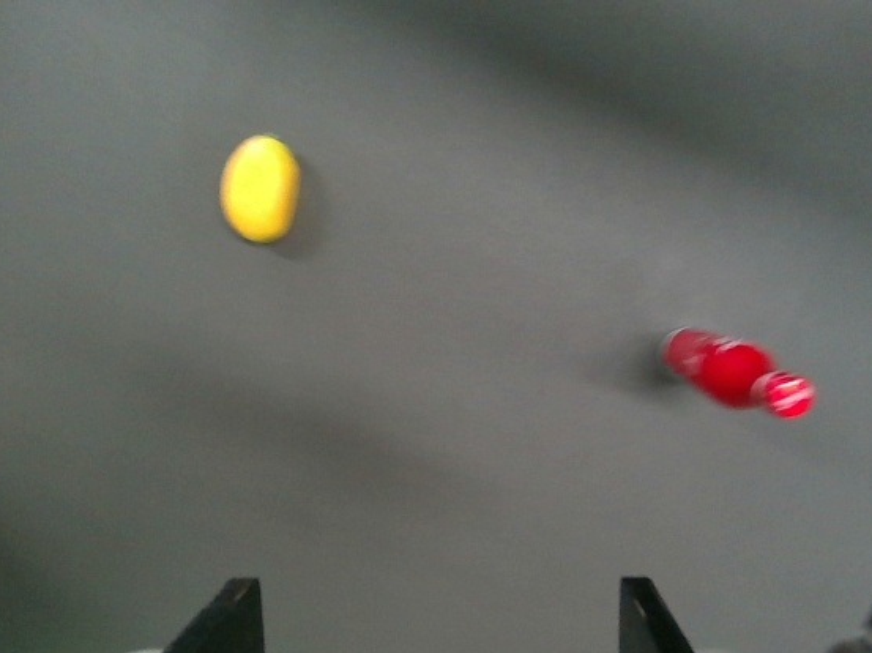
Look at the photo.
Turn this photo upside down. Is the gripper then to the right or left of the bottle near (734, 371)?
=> right
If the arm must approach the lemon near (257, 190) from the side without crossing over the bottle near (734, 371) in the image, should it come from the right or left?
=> left
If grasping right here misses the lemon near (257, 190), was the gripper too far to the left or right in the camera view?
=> right
